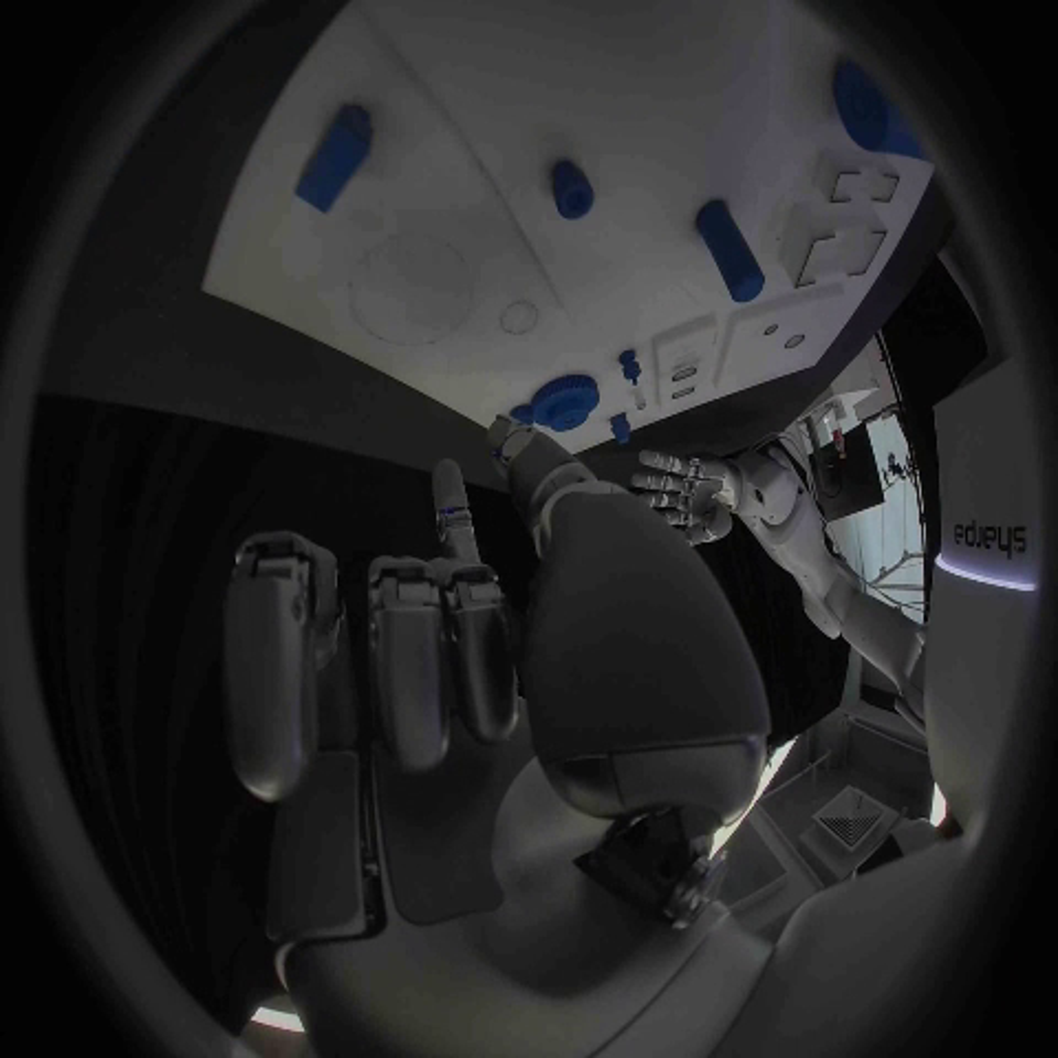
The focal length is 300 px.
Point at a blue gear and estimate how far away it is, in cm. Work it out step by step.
Position in the image: (560, 406)
Edge pixels: (533, 414), (598, 392)
Apparent size = sqrt((598 - 533)^2 + (414 - 392)^2) = 69 px
True size: about 5.7 cm
Distance = focal length * true size / apparent size = 300 * 5.7 / 69 = 24.8 cm
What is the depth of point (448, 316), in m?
0.142
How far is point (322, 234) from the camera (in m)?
0.079
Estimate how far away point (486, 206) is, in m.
0.091
